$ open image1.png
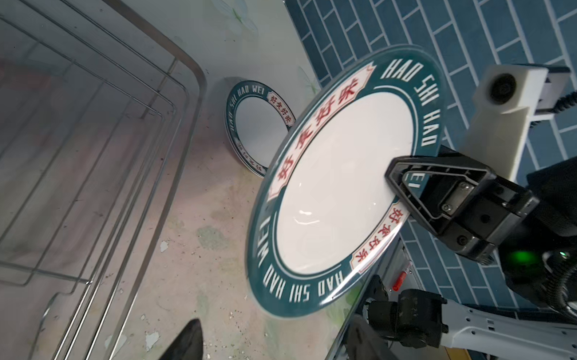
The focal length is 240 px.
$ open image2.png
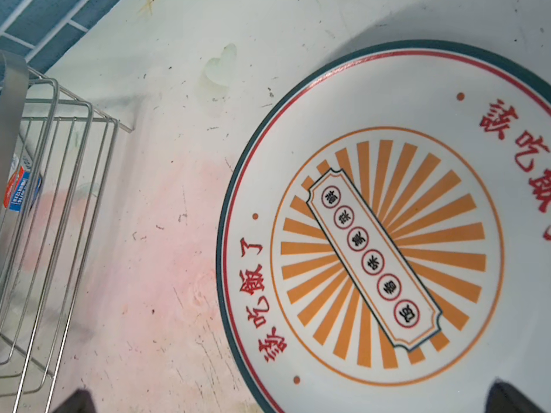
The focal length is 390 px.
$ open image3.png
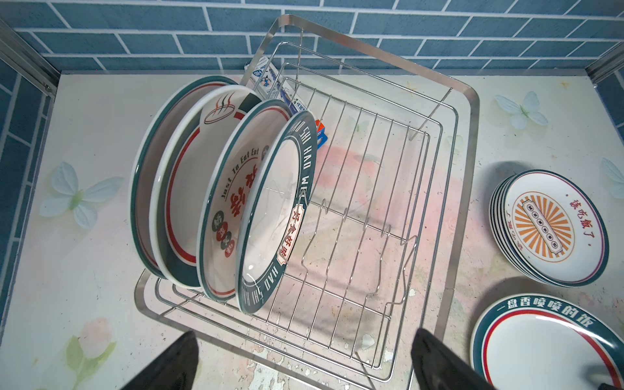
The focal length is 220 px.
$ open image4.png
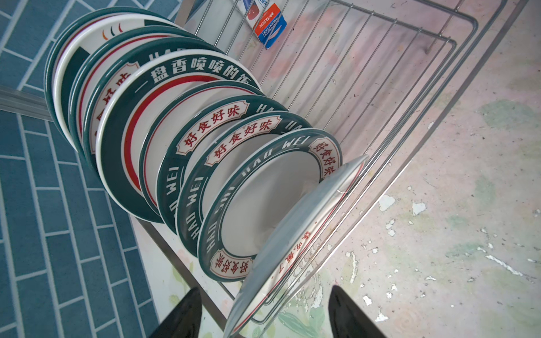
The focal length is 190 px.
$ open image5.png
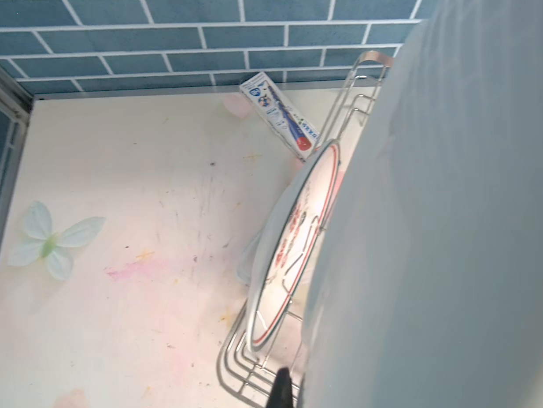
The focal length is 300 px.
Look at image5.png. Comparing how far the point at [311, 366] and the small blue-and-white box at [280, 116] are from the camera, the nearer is the point at [311, 366].
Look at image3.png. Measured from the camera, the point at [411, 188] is 0.383 m away.
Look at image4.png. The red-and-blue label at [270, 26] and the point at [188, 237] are 0.320 m apart.
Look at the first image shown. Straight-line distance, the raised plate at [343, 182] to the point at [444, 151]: 0.103 m.
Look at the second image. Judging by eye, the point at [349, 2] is 0.251 m from the camera.
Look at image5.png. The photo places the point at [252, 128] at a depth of 0.475 m.
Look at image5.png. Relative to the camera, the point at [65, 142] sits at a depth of 0.473 m.
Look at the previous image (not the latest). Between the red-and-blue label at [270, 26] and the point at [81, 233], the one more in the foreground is the red-and-blue label at [270, 26].
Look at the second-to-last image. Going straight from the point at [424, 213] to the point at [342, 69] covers 0.210 m.
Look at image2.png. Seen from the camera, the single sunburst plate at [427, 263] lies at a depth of 0.174 m.
